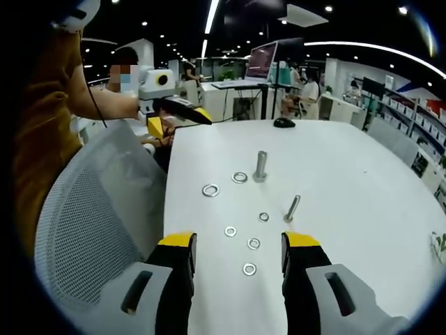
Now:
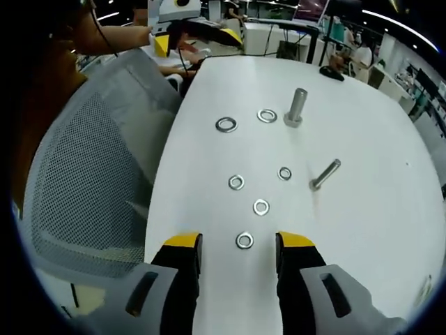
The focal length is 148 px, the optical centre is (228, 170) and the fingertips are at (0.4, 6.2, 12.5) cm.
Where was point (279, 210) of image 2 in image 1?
[267, 242]
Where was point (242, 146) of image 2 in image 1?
[227, 204]
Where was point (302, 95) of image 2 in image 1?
[263, 156]
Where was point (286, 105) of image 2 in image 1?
[252, 166]
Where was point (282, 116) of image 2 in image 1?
[251, 176]
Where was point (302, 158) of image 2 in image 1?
[274, 203]
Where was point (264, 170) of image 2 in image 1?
[248, 218]
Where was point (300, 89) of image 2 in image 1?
[261, 152]
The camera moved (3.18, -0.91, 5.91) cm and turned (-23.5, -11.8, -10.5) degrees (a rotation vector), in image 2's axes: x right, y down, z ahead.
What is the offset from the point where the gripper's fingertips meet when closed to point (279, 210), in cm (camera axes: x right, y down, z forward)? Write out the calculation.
In image 1: (267, 242)
Lens distortion: too large to triangulate
Depth by eye ≈ 15.7 cm
Right of the camera ≈ 5.9 cm
Down from the camera ≈ 4.6 cm
From the fingertips = (right, down, depth) − fingertips = (5.9, 4.6, 15.7) − (0.4, 6.2, 12.5) = (5.5, -1.6, 3.2) cm
Would closing now pinch that exact spot? no
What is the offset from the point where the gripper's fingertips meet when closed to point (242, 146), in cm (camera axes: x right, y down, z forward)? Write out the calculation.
In image 1: (227, 204)
Lens distortion: small
Corrected for the turn = (227, 204) rotated by (23.5, 11.8, 10.5) degrees = (257, 145)
Parallax in x = 257 − 242 = 15 px
Pixels from centre = 257 − 228 = 29 px
Depth = (focal length × move right − pixels from centre × move ahead) ÷ parallax = (148 × 3.18 − 29 × 5.91) ÷ 15 = (470.64 − 171.39) ÷ 15 = 299.25 ÷ 15 = 19.9 cm
Right of the camera = (x − centre x) × depth ÷ focal length = (242 − 228) × 19.9 ÷ 148 = 1.9 cm
Down from the camera = (y − centre y) × depth ÷ focal length = (146 − 170) × 19.9 ÷ 148 = -3.2 cm
From the fingertips = (right, down, depth) − fingertips = (1.9, -3.2, 19.9) − (0.4, 6.2, 12.5) = (1.5, -9.4, 7.4) cm
Would closing now pinch that exact spot? no
